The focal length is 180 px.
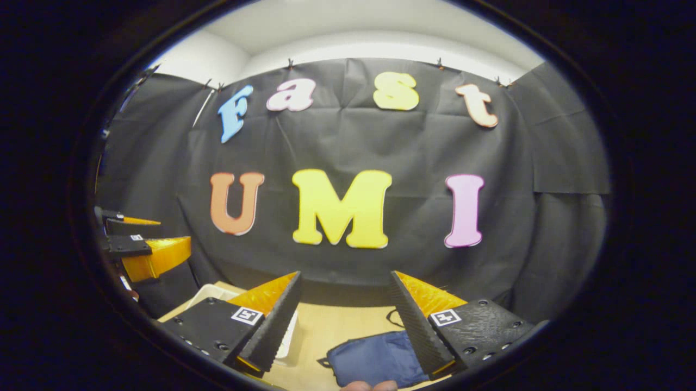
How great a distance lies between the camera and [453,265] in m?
0.556

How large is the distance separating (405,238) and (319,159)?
0.432 metres

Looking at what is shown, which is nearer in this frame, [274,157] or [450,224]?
[450,224]

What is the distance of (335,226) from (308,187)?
7.35 inches

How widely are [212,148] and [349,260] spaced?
0.843 meters

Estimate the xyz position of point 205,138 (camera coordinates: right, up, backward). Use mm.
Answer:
(-681, 417, -617)

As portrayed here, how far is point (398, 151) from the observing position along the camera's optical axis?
1.832 ft

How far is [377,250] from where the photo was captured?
1.974 ft

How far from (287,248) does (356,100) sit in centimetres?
70.0

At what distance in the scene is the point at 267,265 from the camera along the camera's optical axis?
0.695 meters

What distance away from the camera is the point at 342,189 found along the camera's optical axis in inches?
24.02

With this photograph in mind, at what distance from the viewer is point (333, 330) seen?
0.523 meters

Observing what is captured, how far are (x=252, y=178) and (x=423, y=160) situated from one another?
664 mm

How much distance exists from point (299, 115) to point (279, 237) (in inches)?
21.86

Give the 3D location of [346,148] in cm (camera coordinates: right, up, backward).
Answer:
(1.6, 25.1, -58.2)

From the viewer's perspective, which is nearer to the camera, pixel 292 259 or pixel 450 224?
pixel 450 224

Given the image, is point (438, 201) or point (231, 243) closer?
point (438, 201)

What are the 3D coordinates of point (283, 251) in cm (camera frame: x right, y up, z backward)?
(-24.0, -17.7, -68.4)

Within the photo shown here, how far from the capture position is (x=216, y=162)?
2.106 ft

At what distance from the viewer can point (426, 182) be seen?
1.829 ft

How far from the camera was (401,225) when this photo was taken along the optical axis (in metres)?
0.585
